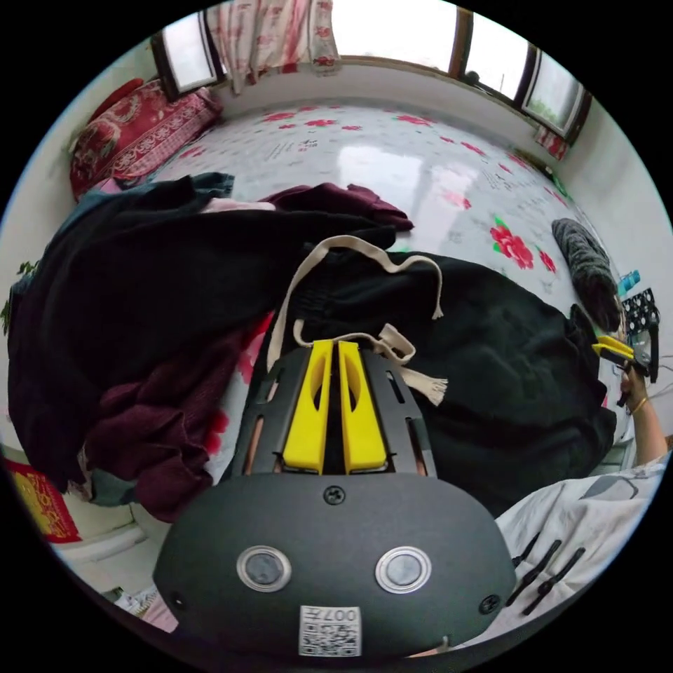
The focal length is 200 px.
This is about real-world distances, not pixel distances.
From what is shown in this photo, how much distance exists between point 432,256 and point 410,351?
211 mm

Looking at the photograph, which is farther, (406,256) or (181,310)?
(406,256)

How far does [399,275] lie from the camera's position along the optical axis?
0.973ft

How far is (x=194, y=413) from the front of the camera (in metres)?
0.219

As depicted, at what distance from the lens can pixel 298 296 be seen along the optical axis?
0.297 metres

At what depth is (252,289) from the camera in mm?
271

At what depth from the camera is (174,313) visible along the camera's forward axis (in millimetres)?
194

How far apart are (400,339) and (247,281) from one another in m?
0.239

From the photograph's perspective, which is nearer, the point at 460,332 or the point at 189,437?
the point at 189,437

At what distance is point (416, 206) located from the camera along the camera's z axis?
0.401 meters

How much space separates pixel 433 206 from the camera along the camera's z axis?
0.405 m

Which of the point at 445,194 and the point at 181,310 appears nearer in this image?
the point at 181,310

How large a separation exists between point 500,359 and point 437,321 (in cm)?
13.5

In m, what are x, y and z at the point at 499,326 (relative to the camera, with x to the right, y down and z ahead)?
(0.301, -0.030, 0.298)

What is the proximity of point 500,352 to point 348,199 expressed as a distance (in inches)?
15.88

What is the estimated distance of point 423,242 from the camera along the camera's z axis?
365 millimetres

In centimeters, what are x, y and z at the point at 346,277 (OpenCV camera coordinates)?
(1.0, -10.4, 30.4)

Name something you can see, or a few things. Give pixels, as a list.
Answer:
- bare forearm (648, 427)
